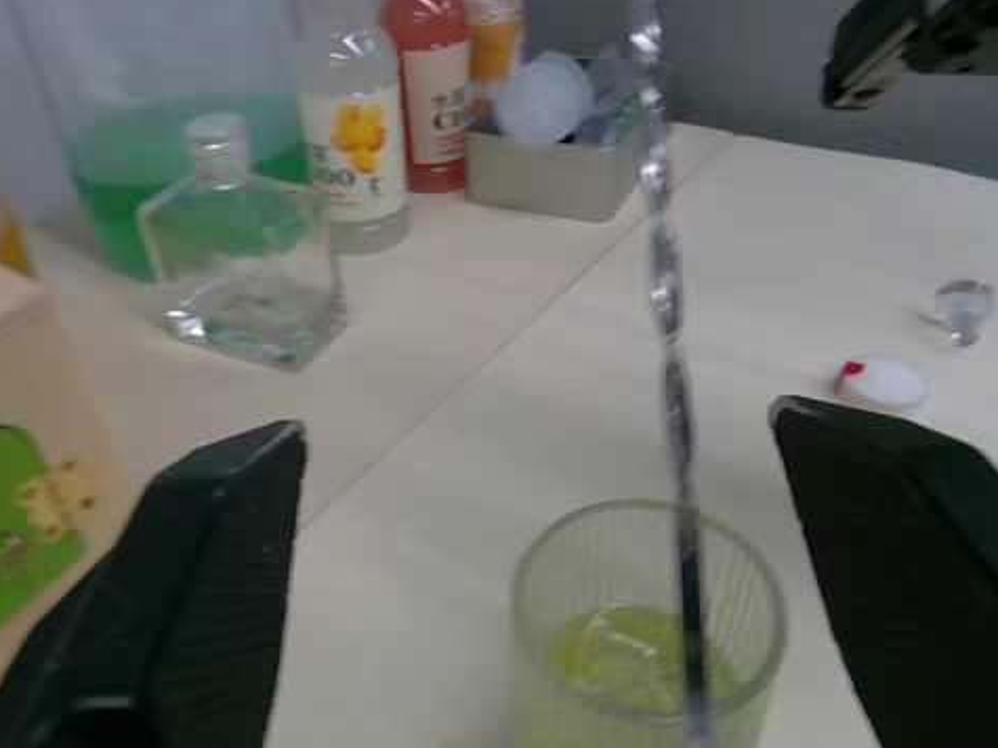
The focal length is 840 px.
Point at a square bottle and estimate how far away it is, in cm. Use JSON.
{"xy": [244, 244], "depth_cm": 41.0}
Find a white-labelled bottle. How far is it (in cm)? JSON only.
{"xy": [347, 91], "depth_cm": 48.8}
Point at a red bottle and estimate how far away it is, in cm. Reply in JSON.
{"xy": [421, 34], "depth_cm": 55.1}
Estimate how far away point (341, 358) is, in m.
0.457
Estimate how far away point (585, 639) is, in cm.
24.2
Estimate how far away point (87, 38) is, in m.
0.412
